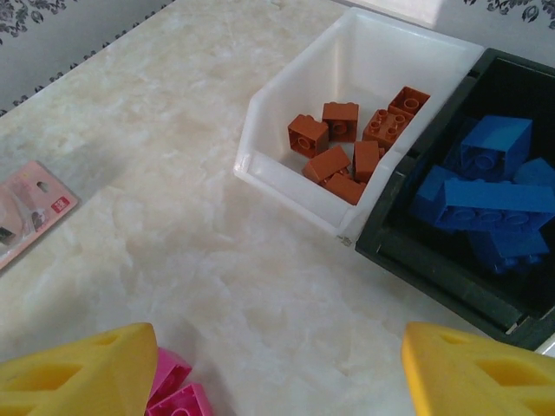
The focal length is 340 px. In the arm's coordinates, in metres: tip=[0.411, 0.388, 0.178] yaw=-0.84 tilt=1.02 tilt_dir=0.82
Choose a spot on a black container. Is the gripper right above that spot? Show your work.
Black container: at (512, 307)
Spot straight below the gripper: (310, 392)
Offset right in the picture ≈ 0.122 m
Offset up in the picture ≈ 0.039 m
Picture right, in the arm's axes = (cos(yaw), sin(yaw)) = (cos(-0.84), sin(-0.84)) = (0.667, -0.745)
Picture up, in the arm's axes = (-sin(yaw), cos(yaw)) = (0.745, 0.667)
Move = offset right · picture right + offset up · picture up = 0.122 · (0.667, -0.745) + 0.039 · (0.745, 0.667) = (0.110, -0.065) m
Goal = tip + move = (0.411, 0.388) + (0.110, -0.065) = (0.521, 0.323) m
Length of the move = √(0.110² + (-0.065)²) = 0.128 m
Lined up (within 0.02 m)? 0.128 ≥ 0.02, so no
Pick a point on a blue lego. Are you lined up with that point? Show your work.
Blue lego: at (471, 205)
Spot straight below the gripper: (310, 392)
Offset right in the picture ≈ 0.107 m
Offset up in the picture ≈ 0.096 m
Picture right, in the arm's axes = (cos(yaw), sin(yaw)) = (cos(-0.84), sin(-0.84)) = (0.667, -0.745)
Picture up, in the arm's axes = (-sin(yaw), cos(yaw)) = (0.745, 0.667)
Move = offset right · picture right + offset up · picture up = 0.107 · (0.667, -0.745) + 0.096 · (0.745, 0.667) = (0.143, -0.016) m
Goal = tip + move = (0.411, 0.388) + (0.143, -0.016) = (0.554, 0.372) m
Length of the move = √(0.143² + (-0.016)²) = 0.144 m
Lined up (within 0.02 m)? 0.144 ≥ 0.02, so no
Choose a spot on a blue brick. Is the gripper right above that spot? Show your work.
Blue brick: at (496, 147)
Spot straight below the gripper: (310, 392)
Offset right in the picture ≈ 0.138 m
Offset up in the picture ≈ 0.142 m
Picture right, in the arm's axes = (cos(yaw), sin(yaw)) = (cos(-0.84), sin(-0.84)) = (0.667, -0.745)
Picture up, in the arm's axes = (-sin(yaw), cos(yaw)) = (0.745, 0.667)
Move = offset right · picture right + offset up · picture up = 0.138 · (0.667, -0.745) + 0.142 · (0.745, 0.667) = (0.198, -0.008) m
Goal = tip + move = (0.411, 0.388) + (0.198, -0.008) = (0.609, 0.380) m
Length of the move = √(0.198² + (-0.008)²) = 0.198 m
Lined up (within 0.02 m)? 0.198 ≥ 0.02, so no
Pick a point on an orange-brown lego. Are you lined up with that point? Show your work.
Orange-brown lego: at (309, 136)
Spot straight below the gripper: (310, 392)
Offset right in the picture ≈ 0.011 m
Offset up in the picture ≈ 0.193 m
Picture right, in the arm's axes = (cos(yaw), sin(yaw)) = (cos(-0.84), sin(-0.84)) = (0.667, -0.745)
Picture up, in the arm's axes = (-sin(yaw), cos(yaw)) = (0.745, 0.667)
Move = offset right · picture right + offset up · picture up = 0.011 · (0.667, -0.745) + 0.193 · (0.745, 0.667) = (0.151, 0.121) m
Goal = tip + move = (0.411, 0.388) + (0.151, 0.121) = (0.562, 0.509) m
Length of the move = √(0.151² + 0.121²) = 0.193 m
Lined up (within 0.02 m)? 0.193 ≥ 0.02, so no
